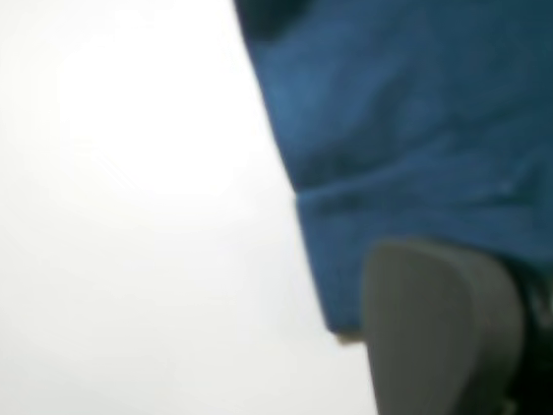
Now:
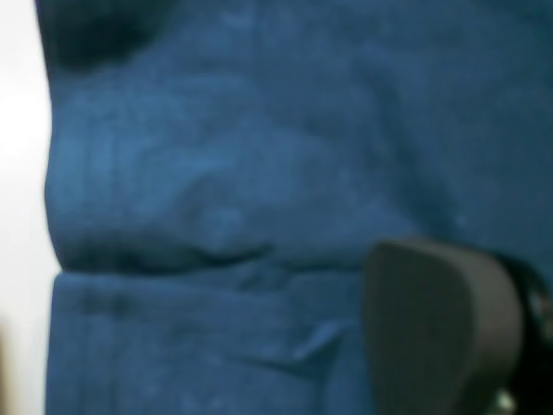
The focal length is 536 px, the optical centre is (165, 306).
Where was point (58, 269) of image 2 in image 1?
[294, 194]
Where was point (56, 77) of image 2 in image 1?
[254, 45]
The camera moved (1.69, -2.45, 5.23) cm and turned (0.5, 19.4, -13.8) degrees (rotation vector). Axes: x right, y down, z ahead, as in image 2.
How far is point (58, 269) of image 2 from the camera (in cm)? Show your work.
Match in image 1: (294, 194)
Lens distortion: small
With the camera's turn undone = (294, 194) rotated by (-0.5, -19.4, 13.8) degrees = (133, 214)
Shift in x = 133 - 58 = 75 px
Pixels from centre = 133 - 165 = -32 px
Depth = (focal length × move right - pixels from centre × move ahead) / shift = (536 × 1.69 - (-32) × 5.23) / 75 = (905.84 - (-167.36)) / 75 = 1073.2 / 75 = 14.3 cm
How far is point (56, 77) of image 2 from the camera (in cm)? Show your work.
Match in image 1: (254, 45)
Lens distortion: small
With the camera's turn undone = (254, 45) rotated by (-0.5, -19.4, 13.8) degrees = (131, 62)
Shift in x = 131 - 56 = 75 px
Pixels from centre = 131 - 165 = -34 px
Depth = (focal length × move right - pixels from centre × move ahead) / shift = (536 × 1.69 - (-34) × 5.23) / 75 = (905.84 - (-177.82)) / 75 = 1083.66 / 75 = 14.4 cm
